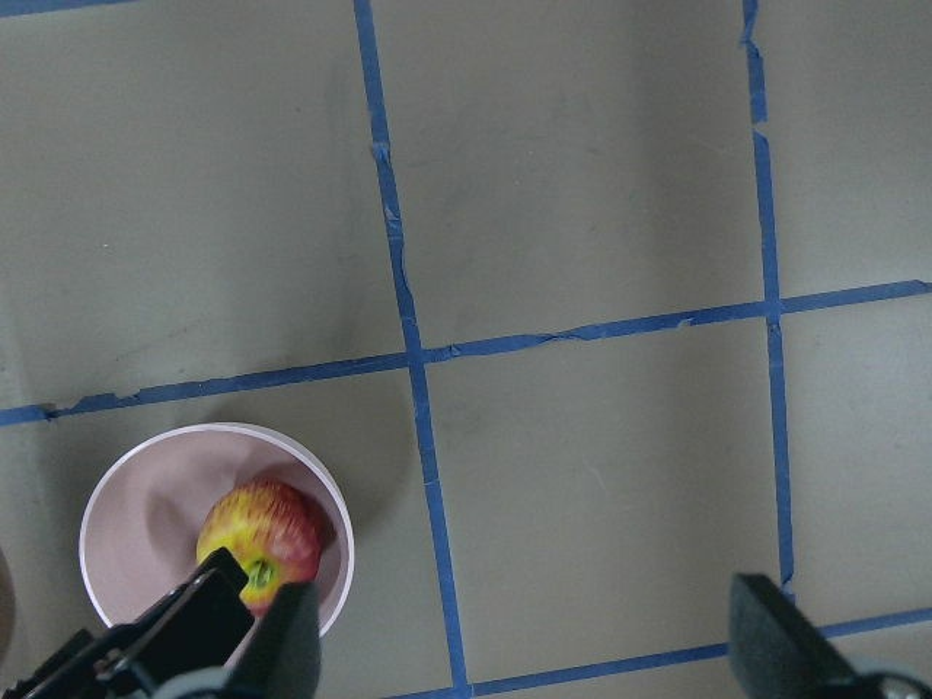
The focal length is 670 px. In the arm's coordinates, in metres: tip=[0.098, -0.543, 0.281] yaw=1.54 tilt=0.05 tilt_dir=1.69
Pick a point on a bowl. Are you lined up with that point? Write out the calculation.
Bowl: at (150, 503)
Spot straight below the gripper: (467, 403)
Gap right in the picture ≈ -0.195 m
Gap up in the picture ≈ -0.055 m
Picture right, in the arm's axes = (cos(yaw), sin(yaw)) = (cos(1.54), sin(1.54)) = (0.031, 1.000)
Picture up, in the arm's axes = (-sin(yaw), cos(yaw)) = (-1.000, 0.031)
Move = gap right * picture right + gap up * picture up = -0.195 * (0.031, 1.000) + (-0.055) * (-1.000, 0.031) = (0.049, -0.197) m
New position = tip + move = (0.098, -0.543) + (0.049, -0.197) = (0.147, -0.740) m
Length of the move = sqrt(0.049^2 + (-0.197)^2) = 0.203 m
Lined up (within 0.02 m)? 0.203 >= 0.02, so no
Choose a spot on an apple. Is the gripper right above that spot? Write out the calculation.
Apple: at (264, 520)
Spot straight below the gripper: (467, 403)
Gap right in the picture ≈ -0.117 m
Gap up in the picture ≈ -0.056 m
Picture right, in the arm's axes = (cos(yaw), sin(yaw)) = (cos(1.54), sin(1.54)) = (0.031, 1.000)
Picture up, in the arm's axes = (-sin(yaw), cos(yaw)) = (-1.000, 0.031)
Move = gap right * picture right + gap up * picture up = -0.117 * (0.031, 1.000) + (-0.056) * (-1.000, 0.031) = (0.052, -0.119) m
New position = tip + move = (0.098, -0.543) + (0.052, -0.119) = (0.150, -0.662) m
Length of the move = sqrt(0.052^2 + (-0.119)^2) = 0.130 m
Lined up (within 0.02 m)? 0.130 >= 0.02, so no
